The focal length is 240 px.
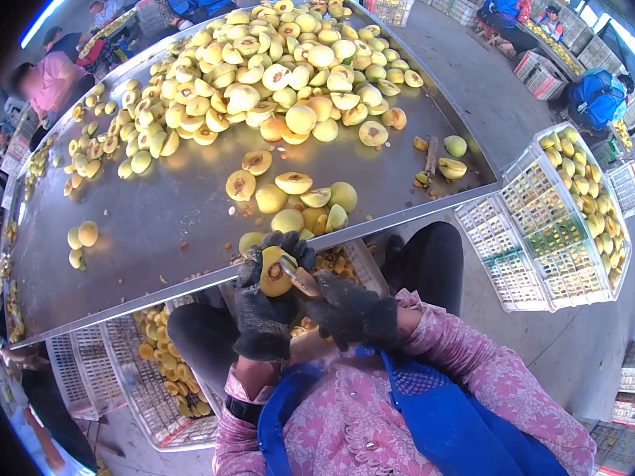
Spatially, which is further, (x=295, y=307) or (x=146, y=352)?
(x=146, y=352)

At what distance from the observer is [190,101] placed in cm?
43.9

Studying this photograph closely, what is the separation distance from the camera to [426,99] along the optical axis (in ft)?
1.770

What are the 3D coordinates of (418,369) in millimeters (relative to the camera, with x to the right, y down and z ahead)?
(116, 155, 238)

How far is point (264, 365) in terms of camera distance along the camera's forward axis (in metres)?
0.272

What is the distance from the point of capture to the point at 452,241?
39.3 cm

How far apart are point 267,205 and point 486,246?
2.620ft

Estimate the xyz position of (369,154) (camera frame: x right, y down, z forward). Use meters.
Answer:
(0.113, -0.186, 0.509)

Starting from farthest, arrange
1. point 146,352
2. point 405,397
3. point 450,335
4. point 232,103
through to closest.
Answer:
1. point 146,352
2. point 232,103
3. point 450,335
4. point 405,397

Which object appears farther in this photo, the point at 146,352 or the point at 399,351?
the point at 146,352

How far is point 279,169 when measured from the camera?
19.56 inches

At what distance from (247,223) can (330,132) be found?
0.255m

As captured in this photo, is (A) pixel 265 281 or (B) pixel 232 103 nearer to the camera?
(A) pixel 265 281

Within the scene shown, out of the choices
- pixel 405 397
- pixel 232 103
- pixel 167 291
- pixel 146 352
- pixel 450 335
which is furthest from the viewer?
pixel 146 352

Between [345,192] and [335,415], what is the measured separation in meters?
0.363

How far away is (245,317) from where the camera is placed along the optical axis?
0.880 feet

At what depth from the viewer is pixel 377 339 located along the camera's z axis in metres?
0.259

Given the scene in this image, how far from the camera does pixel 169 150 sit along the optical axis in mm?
469

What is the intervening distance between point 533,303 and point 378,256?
2.029ft

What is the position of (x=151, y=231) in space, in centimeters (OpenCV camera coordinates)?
(-37.7, -1.7, 45.9)

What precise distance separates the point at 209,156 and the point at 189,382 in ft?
2.465

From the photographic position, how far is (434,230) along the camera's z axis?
40.1cm

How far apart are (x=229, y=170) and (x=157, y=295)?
29.4 cm
